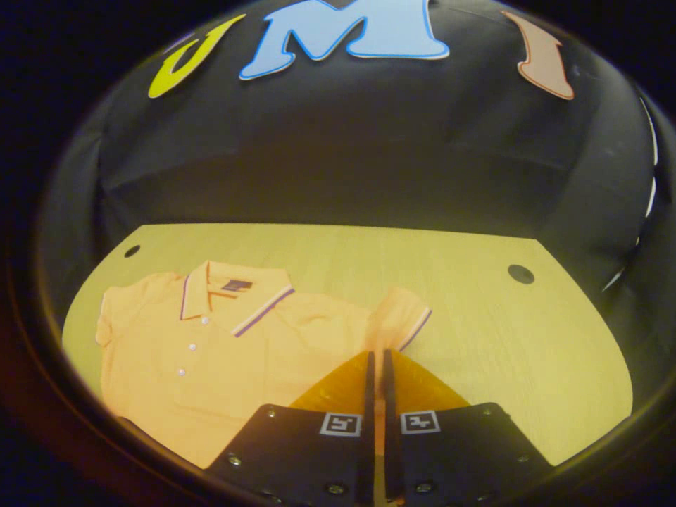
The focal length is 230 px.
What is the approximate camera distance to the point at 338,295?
261 millimetres

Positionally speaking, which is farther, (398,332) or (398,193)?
(398,193)

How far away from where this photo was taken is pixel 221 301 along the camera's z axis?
26.3cm

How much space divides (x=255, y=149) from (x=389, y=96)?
0.243 meters

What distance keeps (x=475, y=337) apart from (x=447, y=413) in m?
0.169

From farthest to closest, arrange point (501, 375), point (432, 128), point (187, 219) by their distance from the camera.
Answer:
point (187, 219), point (432, 128), point (501, 375)

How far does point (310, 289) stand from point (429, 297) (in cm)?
14.6

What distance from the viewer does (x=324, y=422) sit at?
6.2cm

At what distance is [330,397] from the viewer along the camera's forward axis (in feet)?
0.280

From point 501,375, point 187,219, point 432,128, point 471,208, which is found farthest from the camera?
point 187,219

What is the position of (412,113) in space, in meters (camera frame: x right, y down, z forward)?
(0.102, -0.248, 0.269)

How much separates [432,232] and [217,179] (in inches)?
17.40

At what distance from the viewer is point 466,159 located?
0.302m

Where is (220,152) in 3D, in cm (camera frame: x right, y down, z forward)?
(-23.8, -21.7, 35.1)

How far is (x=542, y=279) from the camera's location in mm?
247

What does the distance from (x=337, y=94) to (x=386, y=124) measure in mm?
98

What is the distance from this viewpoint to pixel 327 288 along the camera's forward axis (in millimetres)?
272

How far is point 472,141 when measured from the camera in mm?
278

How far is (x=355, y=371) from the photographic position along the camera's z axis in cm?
11.2

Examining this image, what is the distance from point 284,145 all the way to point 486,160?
0.347 m

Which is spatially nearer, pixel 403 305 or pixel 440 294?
pixel 403 305

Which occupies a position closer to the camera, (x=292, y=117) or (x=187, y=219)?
(x=292, y=117)

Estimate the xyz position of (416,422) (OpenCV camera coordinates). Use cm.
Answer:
(2.5, 7.0, 5.6)
